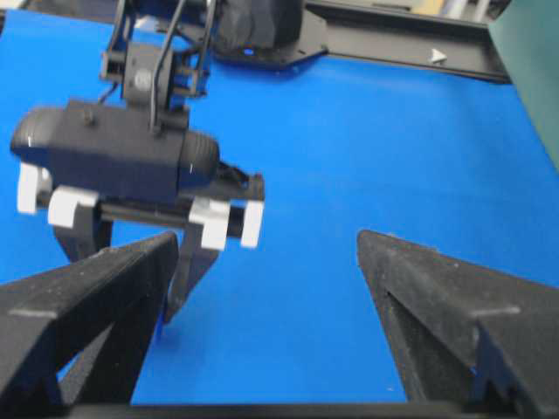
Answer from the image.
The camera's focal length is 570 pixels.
Operator: I want to know how far the spot at pixel x=314, y=240 is from the camera.
[A] 20.6 inches [B] 9.6 inches [C] 4.5 inches
Robot: [A]
Operator: Give me the difference in range between the spot at pixel x=20, y=140 and the spot at pixel x=397, y=330, the first being farther.
[A] 5.6 inches [B] 15.2 inches [C] 3.4 inches [D] 9.2 inches
Robot: [A]
Operator: which of the spot at pixel x=361, y=212 and the spot at pixel x=98, y=310 does the camera see from farther away
[A] the spot at pixel x=361, y=212 [B] the spot at pixel x=98, y=310
Robot: [A]
Operator: Between the spot at pixel x=306, y=315 and the spot at pixel x=397, y=213, which is at greater depth?
[A] the spot at pixel x=306, y=315 [B] the spot at pixel x=397, y=213
Robot: [B]
Operator: For the log: distance between the spot at pixel x=397, y=213 and the spot at pixel x=98, y=310?
[A] 36.2 inches [B] 19.2 inches
Robot: [B]
